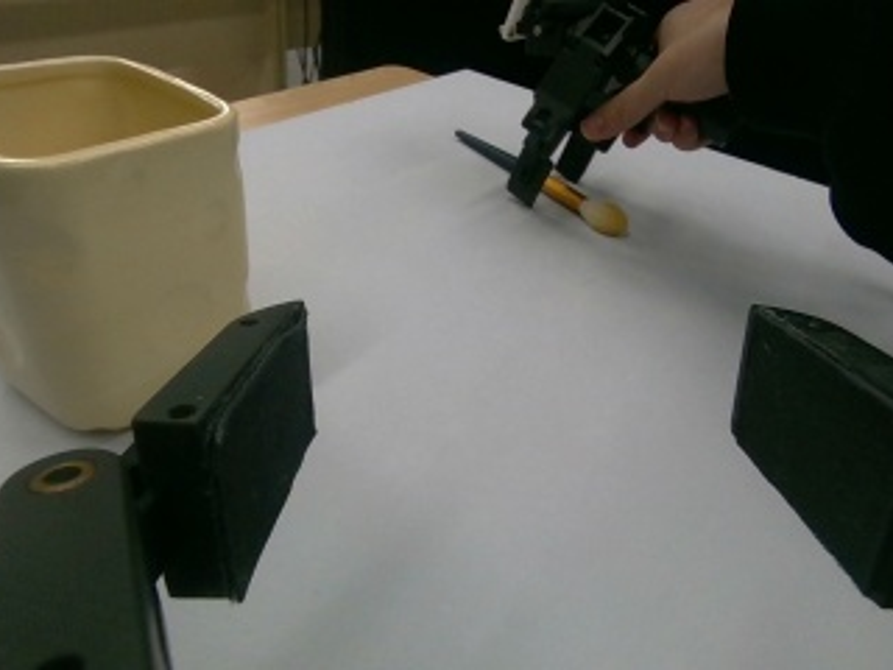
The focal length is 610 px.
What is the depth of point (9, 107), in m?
0.213
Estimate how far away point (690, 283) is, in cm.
38.4
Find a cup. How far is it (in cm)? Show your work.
Location: (96, 121)
Edges: (49, 59), (90, 428)
Size in the image = √((90 - 49)² + (428 - 59)²) = 371 px
Physical size ≈ 13.5 cm
Distance = focal length · physical size / size in the image = 610 · 13.5 / 371 = 22.2 cm
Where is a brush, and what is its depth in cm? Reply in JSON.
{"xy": [601, 213], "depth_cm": 41.7}
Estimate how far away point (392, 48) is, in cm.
139.0
